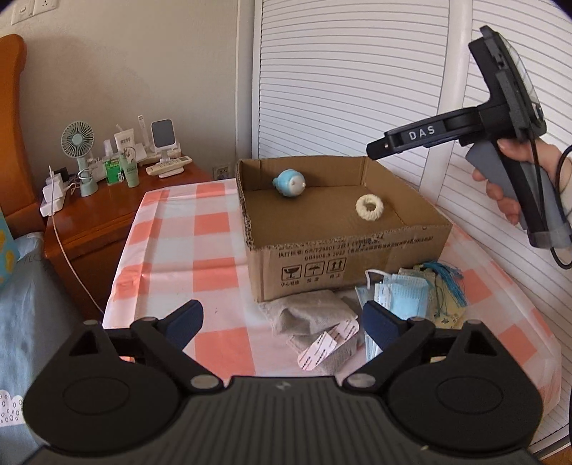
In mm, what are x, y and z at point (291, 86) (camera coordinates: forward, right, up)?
(787, 30, 516)

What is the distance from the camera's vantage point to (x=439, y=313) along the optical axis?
0.869 ft

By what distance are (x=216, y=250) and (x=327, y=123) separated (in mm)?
573

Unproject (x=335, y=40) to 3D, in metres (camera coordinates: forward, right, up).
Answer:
(0.576, 0.148, 0.553)

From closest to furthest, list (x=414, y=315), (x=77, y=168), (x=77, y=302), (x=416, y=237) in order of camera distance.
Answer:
(x=414, y=315)
(x=416, y=237)
(x=77, y=302)
(x=77, y=168)

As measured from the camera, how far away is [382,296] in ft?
0.712

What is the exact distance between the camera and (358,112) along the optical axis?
25.05 inches

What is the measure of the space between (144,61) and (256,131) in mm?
538

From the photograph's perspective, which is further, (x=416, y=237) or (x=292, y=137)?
(x=292, y=137)

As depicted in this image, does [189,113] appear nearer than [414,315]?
No

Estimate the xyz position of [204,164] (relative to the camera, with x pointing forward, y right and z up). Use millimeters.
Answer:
(1030, -316, 311)

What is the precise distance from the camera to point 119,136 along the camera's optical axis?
53.9 centimetres

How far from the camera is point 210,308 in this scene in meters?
0.283

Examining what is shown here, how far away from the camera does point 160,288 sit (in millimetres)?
296

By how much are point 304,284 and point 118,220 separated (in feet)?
1.493

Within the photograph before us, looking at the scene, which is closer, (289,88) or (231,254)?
(231,254)

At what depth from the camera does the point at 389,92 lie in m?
0.538

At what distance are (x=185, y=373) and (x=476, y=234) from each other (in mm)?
603

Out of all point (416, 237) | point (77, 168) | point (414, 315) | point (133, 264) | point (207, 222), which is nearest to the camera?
point (414, 315)

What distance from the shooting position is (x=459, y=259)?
13.83 inches

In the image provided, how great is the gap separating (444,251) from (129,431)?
43.9cm

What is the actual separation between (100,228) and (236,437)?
596 millimetres

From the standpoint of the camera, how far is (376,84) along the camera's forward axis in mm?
553
